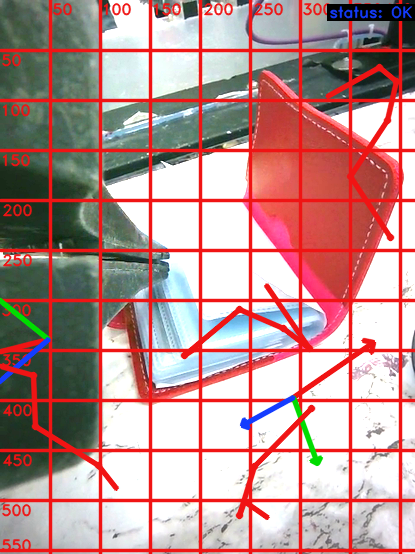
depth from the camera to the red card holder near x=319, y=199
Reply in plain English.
From the look of it, the red card holder near x=319, y=199 is 134 millimetres from the camera.
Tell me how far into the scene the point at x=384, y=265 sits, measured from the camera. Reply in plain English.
Along the camera's viewing axis, the point at x=384, y=265 is 173 millimetres out.
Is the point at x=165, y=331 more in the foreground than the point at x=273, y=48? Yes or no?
yes
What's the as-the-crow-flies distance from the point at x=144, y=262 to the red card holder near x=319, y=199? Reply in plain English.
distance from the point at x=144, y=262 to the red card holder near x=319, y=199 is roughly 73 millimetres
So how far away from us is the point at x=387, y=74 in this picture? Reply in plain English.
The point at x=387, y=74 has a depth from the camera of 339 millimetres.
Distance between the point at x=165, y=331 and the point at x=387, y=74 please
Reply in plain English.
The point at x=387, y=74 lies at a distance from the point at x=165, y=331 of about 366 millimetres.
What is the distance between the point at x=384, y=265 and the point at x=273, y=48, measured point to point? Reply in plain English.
The segment joining the point at x=384, y=265 and the point at x=273, y=48 has a length of 414 millimetres.
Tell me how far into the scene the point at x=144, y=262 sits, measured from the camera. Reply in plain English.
From the lens, the point at x=144, y=262 is about 113 millimetres away.
